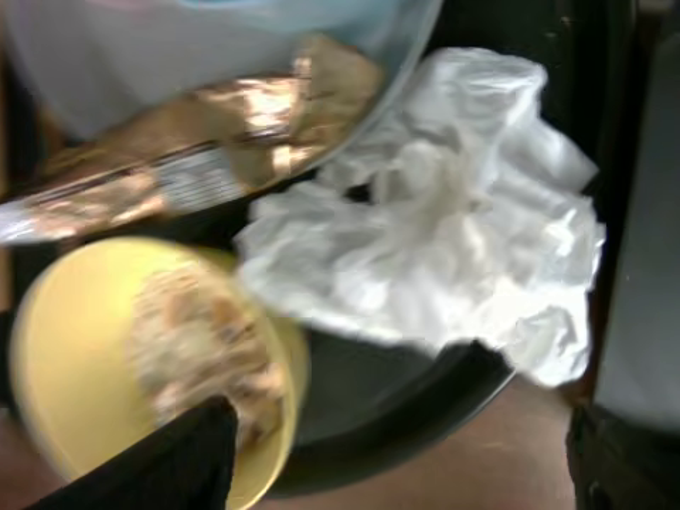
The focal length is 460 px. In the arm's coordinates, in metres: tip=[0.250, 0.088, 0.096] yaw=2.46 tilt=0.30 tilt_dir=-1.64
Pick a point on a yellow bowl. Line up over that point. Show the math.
Yellow bowl: pixel (82, 401)
Where the gripper would land: (428, 331)
Error right in the picture ≈ -0.151 m
Error up in the picture ≈ -0.048 m
Picture right, in the arm's axes = (cos(yaw), sin(yaw)) = (cos(2.46), sin(2.46)) = (-0.777, 0.630)
Picture up, in the arm's axes = (-sin(yaw), cos(yaw)) = (-0.630, -0.777)
Move = error right · picture right + error up · picture up = -0.151 · (-0.777, 0.630) + (-0.048) · (-0.630, -0.777) = (0.148, -0.058) m
New position = tip + move = (0.250, 0.088) + (0.148, -0.058) = (0.398, 0.030) m
Length of the move = √(0.148² + (-0.058)²) = 0.159 m
Lined up already (within 0.02 m)? 0.159 ≥ 0.02, so no
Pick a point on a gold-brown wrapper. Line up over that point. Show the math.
Gold-brown wrapper: pixel (240, 133)
Where the gripper would land: (428, 331)
Error right in the picture ≈ -0.075 m
Error up in the picture ≈ 0.064 m
Picture right, in the arm's axes = (cos(yaw), sin(yaw)) = (cos(2.46), sin(2.46)) = (-0.777, 0.630)
Picture up, in the arm's axes = (-sin(yaw), cos(yaw)) = (-0.630, -0.777)
Move = error right · picture right + error up · picture up = -0.075 · (-0.777, 0.630) + 0.064 · (-0.630, -0.777) = (0.018, -0.097) m
New position = tip + move = (0.250, 0.088) + (0.018, -0.097) = (0.268, -0.009) m
Length of the move = √(0.018² + (-0.097)²) = 0.099 m
Lined up already (within 0.02 m)? 0.099 ≥ 0.02, so no
